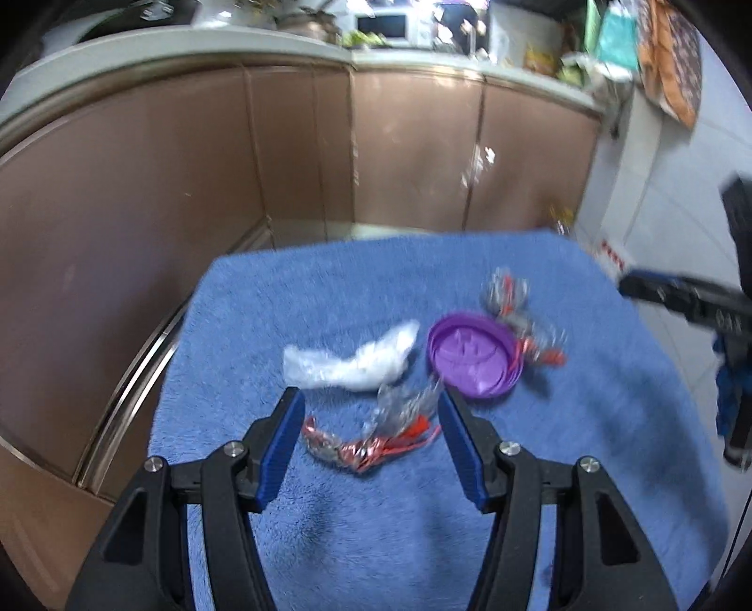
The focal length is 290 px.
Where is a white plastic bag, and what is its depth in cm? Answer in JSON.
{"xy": [379, 361], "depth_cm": 21.7}
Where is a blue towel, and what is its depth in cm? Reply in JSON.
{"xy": [395, 537], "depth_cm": 14.8}
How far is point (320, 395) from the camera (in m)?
0.225
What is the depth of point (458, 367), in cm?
23.8
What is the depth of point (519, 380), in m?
0.232
